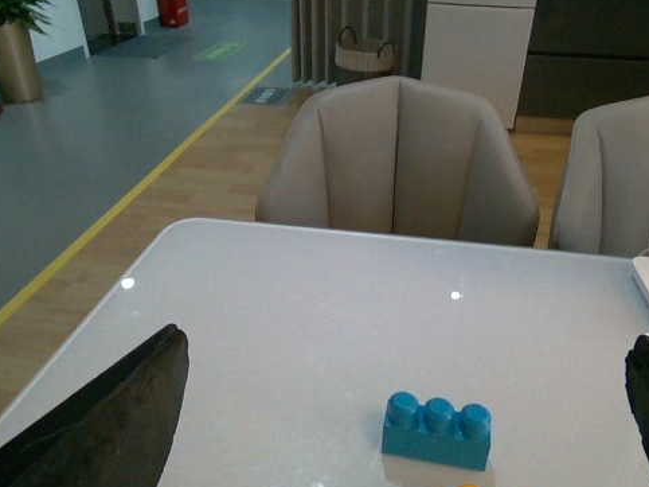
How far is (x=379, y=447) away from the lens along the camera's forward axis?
50.5 cm

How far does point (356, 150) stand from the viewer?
2.906 ft

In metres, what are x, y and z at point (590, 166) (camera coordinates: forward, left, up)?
(0.851, -0.437, 0.127)

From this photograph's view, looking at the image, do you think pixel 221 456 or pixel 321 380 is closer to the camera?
pixel 221 456

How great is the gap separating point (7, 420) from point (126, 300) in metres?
0.20

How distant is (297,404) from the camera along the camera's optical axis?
555 millimetres

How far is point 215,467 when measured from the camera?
49.4cm

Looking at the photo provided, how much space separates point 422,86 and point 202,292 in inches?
18.70

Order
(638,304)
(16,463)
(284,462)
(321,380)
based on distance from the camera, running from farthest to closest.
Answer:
(638,304) → (321,380) → (284,462) → (16,463)

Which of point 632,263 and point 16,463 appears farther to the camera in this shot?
point 632,263

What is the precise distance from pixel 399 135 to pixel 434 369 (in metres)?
0.43

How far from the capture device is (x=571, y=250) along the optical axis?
0.87 m

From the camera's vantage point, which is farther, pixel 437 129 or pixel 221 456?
pixel 437 129

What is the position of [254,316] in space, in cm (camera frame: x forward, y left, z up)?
(68.5, 8.7, -9.2)

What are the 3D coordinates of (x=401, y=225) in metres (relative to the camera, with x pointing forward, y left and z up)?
(0.936, -0.135, 0.032)

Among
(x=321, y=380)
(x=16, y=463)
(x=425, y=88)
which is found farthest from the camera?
(x=425, y=88)

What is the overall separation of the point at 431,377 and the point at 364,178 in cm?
41.1

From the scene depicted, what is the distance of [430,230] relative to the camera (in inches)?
36.72

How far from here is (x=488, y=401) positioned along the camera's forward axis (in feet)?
1.80

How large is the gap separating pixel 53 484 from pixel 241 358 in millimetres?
566

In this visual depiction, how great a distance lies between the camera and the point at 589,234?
34.40 inches

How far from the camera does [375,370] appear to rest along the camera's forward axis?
0.59m

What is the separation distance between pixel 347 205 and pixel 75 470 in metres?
0.86
